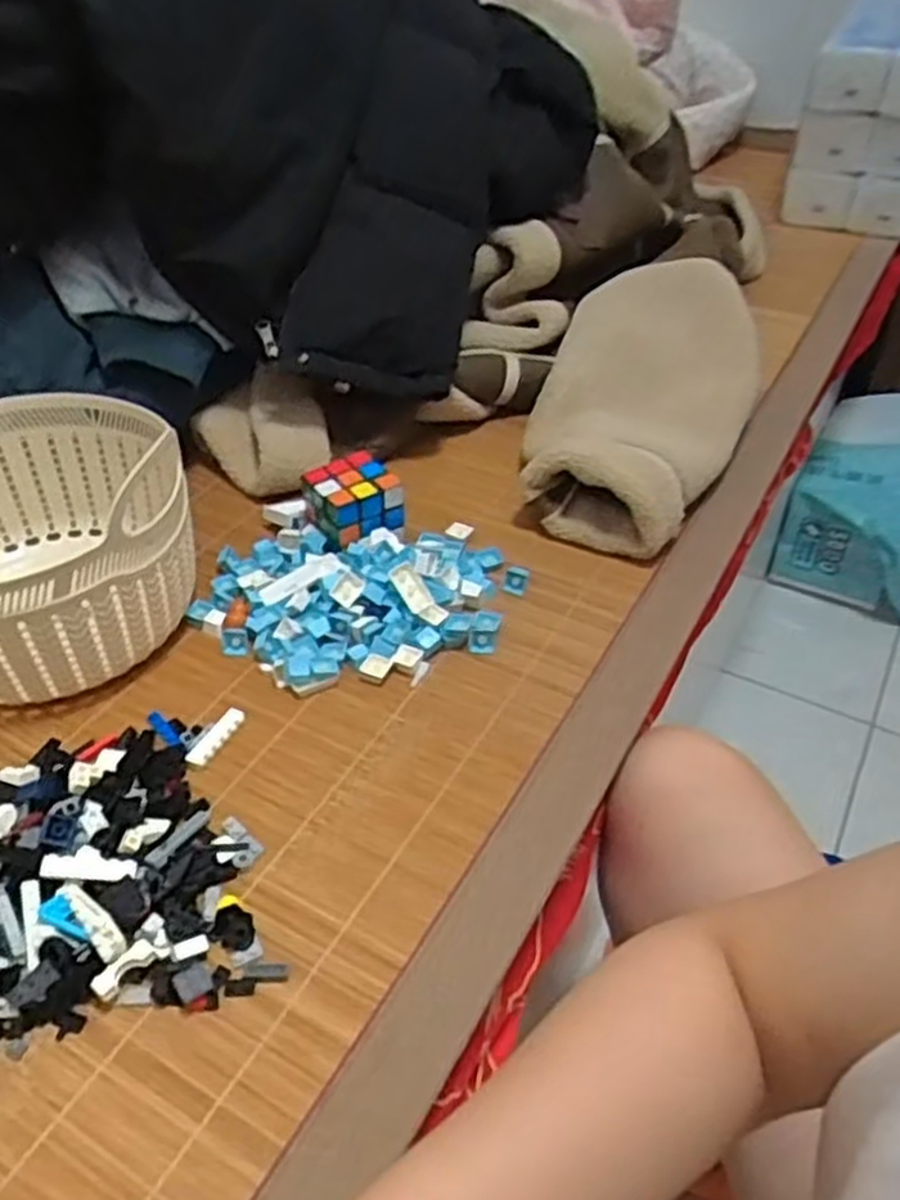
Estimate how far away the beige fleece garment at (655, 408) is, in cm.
83.1
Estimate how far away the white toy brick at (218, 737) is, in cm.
57.9
